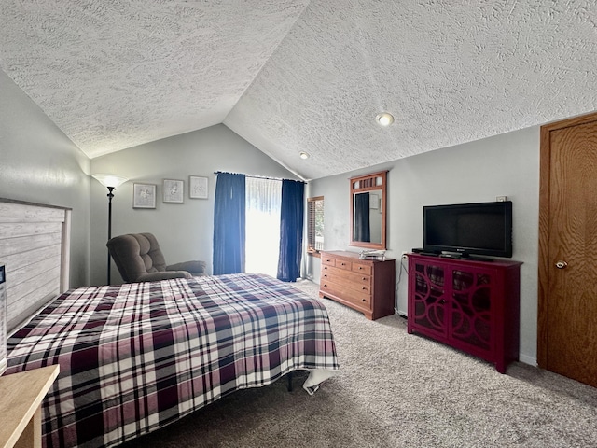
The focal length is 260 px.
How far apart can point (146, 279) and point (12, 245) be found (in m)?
1.40

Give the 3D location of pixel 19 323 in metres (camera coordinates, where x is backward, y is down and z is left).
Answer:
(-1.41, 0.54, 1.51)

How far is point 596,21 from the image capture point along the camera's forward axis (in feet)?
4.67

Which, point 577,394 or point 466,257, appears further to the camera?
point 466,257

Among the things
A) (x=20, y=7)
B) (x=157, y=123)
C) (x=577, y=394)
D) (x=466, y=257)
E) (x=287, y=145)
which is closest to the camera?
(x=20, y=7)

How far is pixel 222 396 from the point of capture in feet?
4.78

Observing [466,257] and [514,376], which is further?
[466,257]

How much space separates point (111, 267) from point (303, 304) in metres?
3.23

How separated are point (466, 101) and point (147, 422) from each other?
306 cm

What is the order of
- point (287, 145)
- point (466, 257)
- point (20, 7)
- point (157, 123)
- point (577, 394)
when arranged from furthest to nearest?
point (287, 145)
point (157, 123)
point (466, 257)
point (577, 394)
point (20, 7)

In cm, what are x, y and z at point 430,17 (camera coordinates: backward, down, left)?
(-167, -132, -84)

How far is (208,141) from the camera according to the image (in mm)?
4328

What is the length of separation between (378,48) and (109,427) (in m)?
2.81

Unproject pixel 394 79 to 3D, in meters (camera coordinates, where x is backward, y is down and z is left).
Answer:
(-2.22, -1.22, -0.81)

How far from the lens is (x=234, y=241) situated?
449 centimetres

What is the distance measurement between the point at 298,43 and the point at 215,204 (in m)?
2.83

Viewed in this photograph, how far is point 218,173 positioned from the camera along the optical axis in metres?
4.39

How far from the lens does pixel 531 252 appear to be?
2.23m

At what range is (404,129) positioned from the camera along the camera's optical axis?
2.79 metres

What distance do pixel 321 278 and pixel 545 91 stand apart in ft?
10.8

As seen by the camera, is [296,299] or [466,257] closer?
[296,299]

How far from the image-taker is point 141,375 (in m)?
1.25

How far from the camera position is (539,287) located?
217 cm
